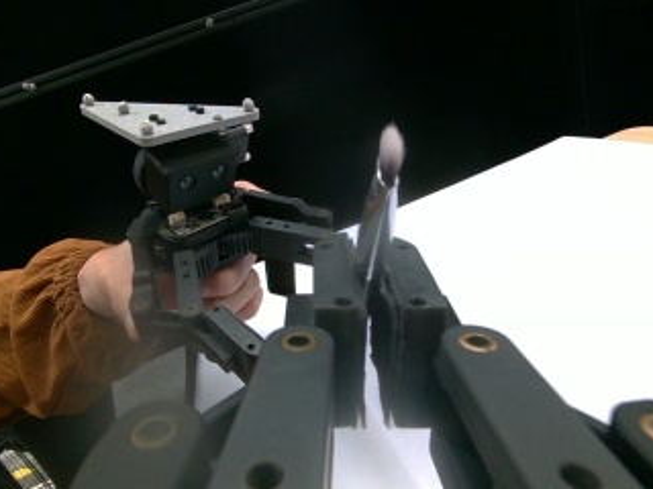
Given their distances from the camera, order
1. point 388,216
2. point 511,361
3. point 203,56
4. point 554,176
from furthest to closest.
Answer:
point 203,56 → point 554,176 → point 388,216 → point 511,361

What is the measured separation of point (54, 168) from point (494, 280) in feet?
3.421

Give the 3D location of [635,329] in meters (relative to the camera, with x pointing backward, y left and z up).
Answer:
(-0.258, -0.180, -0.049)

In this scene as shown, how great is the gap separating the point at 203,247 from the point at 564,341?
219mm

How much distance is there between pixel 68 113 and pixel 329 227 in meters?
0.985

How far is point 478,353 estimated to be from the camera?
65mm

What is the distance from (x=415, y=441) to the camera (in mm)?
239

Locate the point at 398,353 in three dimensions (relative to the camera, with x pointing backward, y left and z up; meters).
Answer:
(-0.078, -0.013, -0.019)

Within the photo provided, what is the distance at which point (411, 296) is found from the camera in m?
0.078

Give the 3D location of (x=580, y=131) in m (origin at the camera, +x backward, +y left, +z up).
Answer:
(-1.036, -0.594, 0.265)

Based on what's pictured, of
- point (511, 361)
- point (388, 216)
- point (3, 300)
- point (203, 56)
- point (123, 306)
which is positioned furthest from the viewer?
point (203, 56)

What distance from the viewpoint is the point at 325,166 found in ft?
3.234

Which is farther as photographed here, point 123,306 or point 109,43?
point 109,43

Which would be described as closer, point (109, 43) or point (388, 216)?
point (388, 216)

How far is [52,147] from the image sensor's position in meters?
1.004

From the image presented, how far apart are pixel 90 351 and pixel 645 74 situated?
1.234m

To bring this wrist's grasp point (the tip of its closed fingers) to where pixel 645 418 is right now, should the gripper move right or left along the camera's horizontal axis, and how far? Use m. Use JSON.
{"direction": "right", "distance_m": 0.032}

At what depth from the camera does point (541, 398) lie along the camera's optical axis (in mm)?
56

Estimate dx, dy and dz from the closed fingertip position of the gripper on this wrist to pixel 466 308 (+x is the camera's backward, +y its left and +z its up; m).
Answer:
(-0.213, -0.095, -0.041)

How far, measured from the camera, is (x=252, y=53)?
0.905 m

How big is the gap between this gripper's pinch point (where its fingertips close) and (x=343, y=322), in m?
0.037

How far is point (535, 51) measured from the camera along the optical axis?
0.954 metres

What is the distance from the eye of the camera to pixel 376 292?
3.54 inches

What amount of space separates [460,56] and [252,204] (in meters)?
0.844

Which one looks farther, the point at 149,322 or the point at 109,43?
the point at 109,43

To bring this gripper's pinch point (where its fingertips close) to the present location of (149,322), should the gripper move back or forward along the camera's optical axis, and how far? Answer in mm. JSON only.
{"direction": "forward", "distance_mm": 79}

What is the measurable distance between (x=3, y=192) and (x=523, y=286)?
3.774 feet
